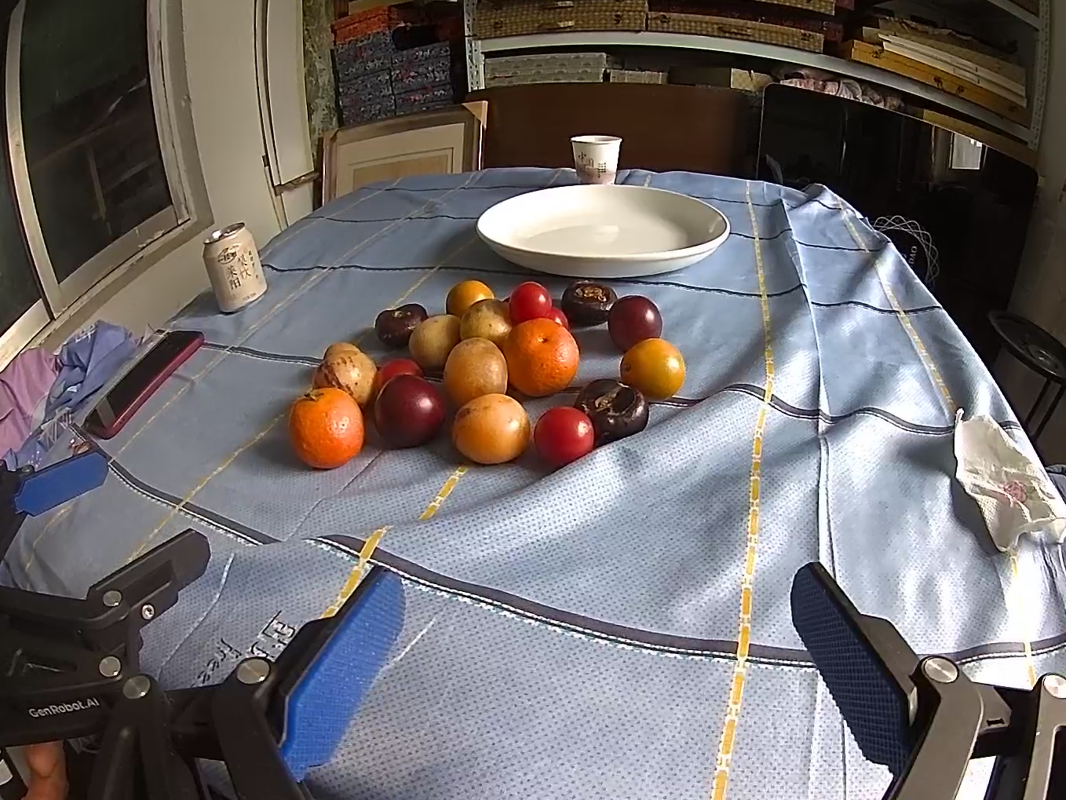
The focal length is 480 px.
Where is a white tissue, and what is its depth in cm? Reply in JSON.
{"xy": [1013, 491], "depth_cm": 20.3}
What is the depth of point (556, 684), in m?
0.156
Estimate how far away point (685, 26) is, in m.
1.026
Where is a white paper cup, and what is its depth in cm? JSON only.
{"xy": [594, 151], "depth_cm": 59.6}
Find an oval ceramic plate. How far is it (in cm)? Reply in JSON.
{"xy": [577, 229], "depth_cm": 50.9}
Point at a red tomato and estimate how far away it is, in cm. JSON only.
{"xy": [564, 431], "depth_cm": 24.0}
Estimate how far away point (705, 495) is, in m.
0.235
